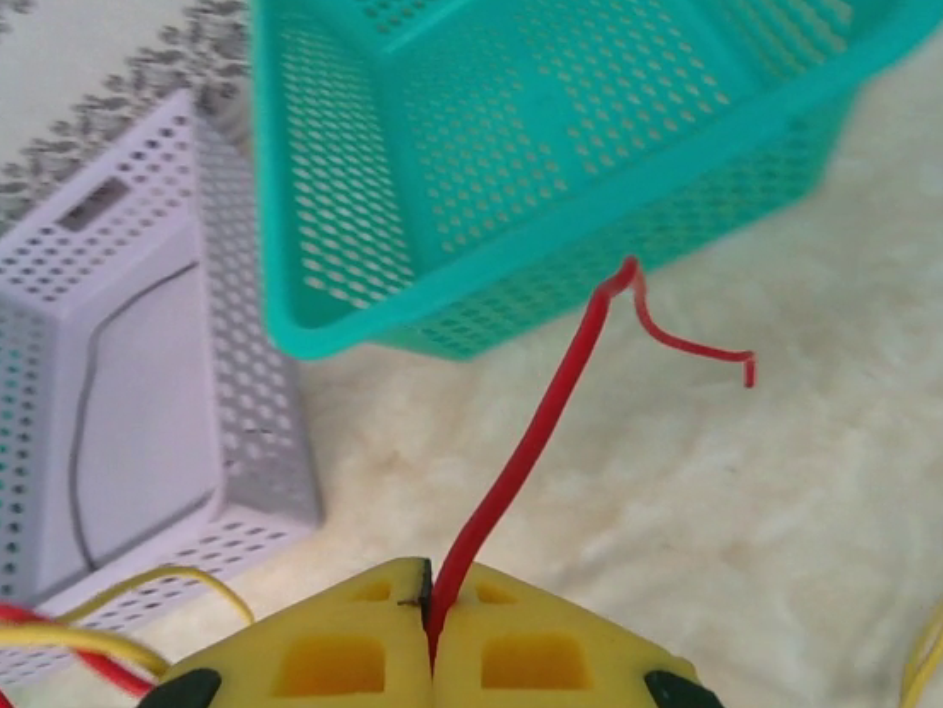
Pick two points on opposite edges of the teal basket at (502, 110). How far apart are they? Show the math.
True span ≈ 25.8 cm
Opposite edges: (256, 142), (834, 142)
Span in the image = 834 - 256 = 578 px
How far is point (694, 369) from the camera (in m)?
0.287
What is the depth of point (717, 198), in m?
0.261
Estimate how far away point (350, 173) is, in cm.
38.2
